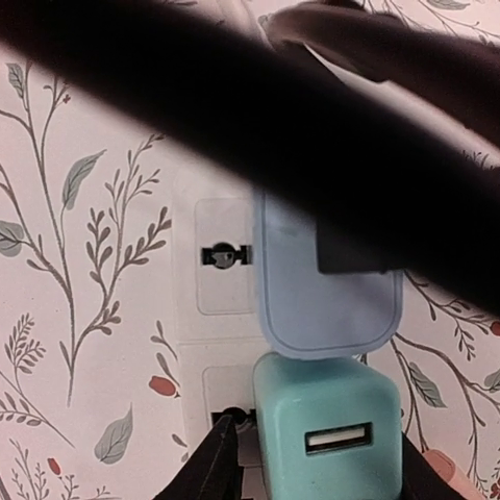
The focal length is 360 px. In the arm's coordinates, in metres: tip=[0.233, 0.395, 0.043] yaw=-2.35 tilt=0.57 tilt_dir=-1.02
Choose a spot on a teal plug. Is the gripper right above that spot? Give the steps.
Teal plug: at (327, 411)
Going straight down, the gripper lands at: (304, 431)
Gap right in the picture ≈ -0.002 m
Gap up in the picture ≈ 0.021 m
Picture right, in the arm's axes = (cos(yaw), sin(yaw)) = (cos(-2.35), sin(-2.35)) = (-0.703, -0.711)
Picture up, in the arm's axes = (-sin(yaw), cos(yaw)) = (0.711, -0.703)
Move = gap right × picture right + gap up × picture up = -0.002 × (-0.703, -0.711) + 0.021 × (0.711, -0.703) = (0.016, -0.013) m
New position = tip + move = (0.233, 0.395) + (0.016, -0.013) = (0.249, 0.382) m
Length of the move = √(0.016² + (-0.013)²) = 0.021 m
Lined up (within 0.02 m)? 0.021 ≥ 0.02, so no
